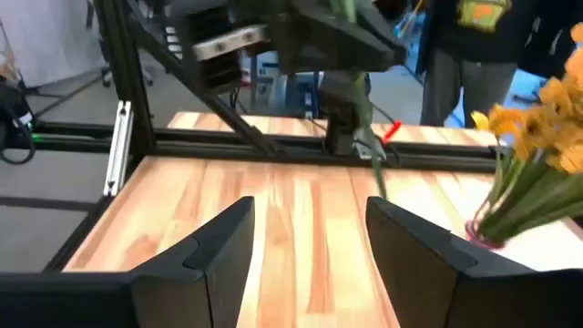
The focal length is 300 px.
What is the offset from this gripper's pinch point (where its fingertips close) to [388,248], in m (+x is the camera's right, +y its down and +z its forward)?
(0.019, 0.008, -0.020)

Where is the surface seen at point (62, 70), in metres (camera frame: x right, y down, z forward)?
(-2.151, -0.858, 2.775)

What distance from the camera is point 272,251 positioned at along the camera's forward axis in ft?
1.266

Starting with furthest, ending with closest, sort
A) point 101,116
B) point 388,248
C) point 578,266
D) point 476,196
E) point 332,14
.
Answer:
point 101,116 → point 476,196 → point 578,266 → point 332,14 → point 388,248

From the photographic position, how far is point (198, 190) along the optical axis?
473 mm

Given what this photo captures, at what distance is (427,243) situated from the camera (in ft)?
0.233

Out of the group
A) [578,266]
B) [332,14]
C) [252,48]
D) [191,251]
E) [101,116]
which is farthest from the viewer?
[101,116]

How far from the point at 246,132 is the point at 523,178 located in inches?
15.81

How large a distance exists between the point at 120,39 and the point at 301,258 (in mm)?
411

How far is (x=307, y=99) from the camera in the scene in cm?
240.5

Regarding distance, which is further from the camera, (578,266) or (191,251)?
(578,266)

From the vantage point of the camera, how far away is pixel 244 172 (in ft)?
1.716

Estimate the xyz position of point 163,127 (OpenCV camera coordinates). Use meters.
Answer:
(-0.266, -0.072, 0.624)

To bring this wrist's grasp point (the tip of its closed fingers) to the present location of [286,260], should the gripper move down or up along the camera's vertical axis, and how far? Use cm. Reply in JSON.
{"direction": "down", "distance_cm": 10.7}

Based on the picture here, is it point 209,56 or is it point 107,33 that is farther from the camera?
point 107,33

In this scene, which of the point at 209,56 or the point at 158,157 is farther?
the point at 158,157

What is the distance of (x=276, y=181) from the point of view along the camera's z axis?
0.507 meters

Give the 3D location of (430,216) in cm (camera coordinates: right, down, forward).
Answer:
(22.0, 8.6, 45.9)

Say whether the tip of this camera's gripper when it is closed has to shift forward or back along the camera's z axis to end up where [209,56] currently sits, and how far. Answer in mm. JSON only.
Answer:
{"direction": "forward", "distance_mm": 79}

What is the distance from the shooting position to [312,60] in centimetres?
18.8

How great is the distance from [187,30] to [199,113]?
546 mm

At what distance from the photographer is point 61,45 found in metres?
2.688

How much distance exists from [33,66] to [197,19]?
329.6cm

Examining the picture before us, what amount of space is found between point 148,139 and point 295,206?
28.9cm

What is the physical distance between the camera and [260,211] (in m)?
0.445

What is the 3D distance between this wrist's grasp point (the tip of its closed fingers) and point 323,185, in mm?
402

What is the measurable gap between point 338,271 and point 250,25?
0.979 feet
